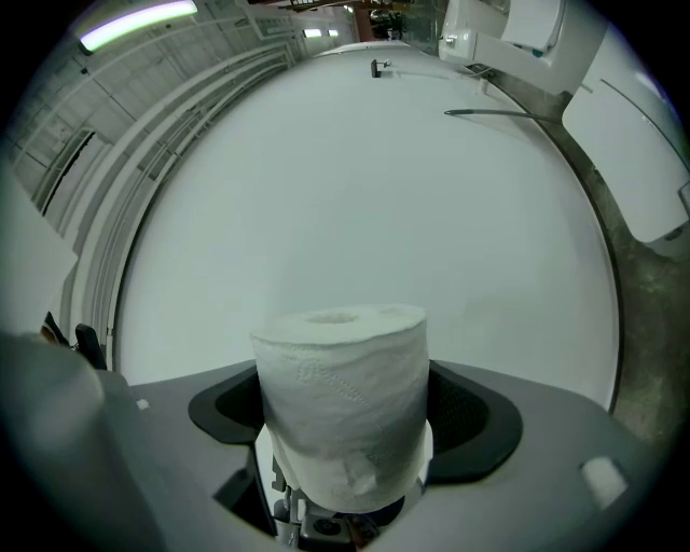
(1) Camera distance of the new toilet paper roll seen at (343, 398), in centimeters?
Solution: 6.3 centimeters.
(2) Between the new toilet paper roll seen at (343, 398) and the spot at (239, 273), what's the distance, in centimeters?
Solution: 29.4 centimeters.
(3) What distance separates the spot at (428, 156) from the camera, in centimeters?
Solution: 25.9 centimeters.
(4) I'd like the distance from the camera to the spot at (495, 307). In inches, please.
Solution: 8.4 inches.
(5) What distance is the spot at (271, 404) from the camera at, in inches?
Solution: 2.9 inches.
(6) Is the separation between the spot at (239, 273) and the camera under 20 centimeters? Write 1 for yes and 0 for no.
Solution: 0
